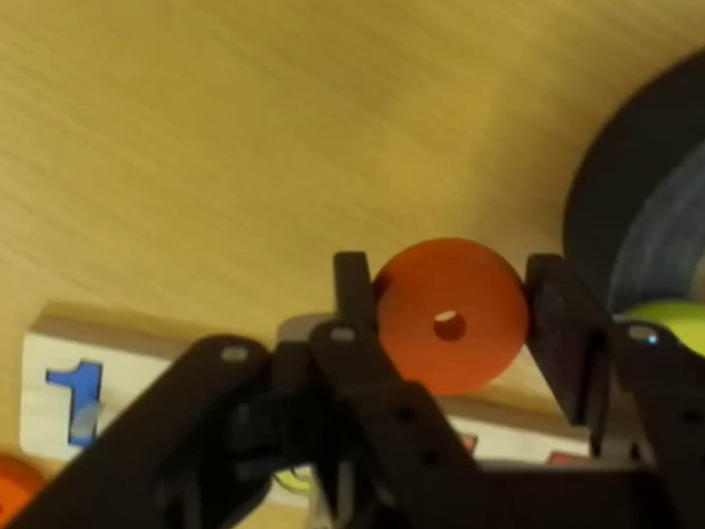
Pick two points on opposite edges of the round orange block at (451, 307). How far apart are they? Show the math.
Real span: about 3.5 cm
Edges: (444, 238), (461, 394)
Span in pixels = sqrt((461 - 444)^2 + (394 - 238)^2) = 157 px
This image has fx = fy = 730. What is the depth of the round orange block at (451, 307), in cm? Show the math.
Depth = focal length * real span / span in pixels = 730 * 3.5 / 157 = 16.3 cm
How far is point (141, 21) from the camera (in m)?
0.21
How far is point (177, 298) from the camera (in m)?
0.25
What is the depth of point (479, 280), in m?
0.16
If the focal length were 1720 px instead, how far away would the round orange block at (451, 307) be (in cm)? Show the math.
Depth = focal length * real span / span in pixels = 1720 * 3.5 / 157 = 38.3 cm
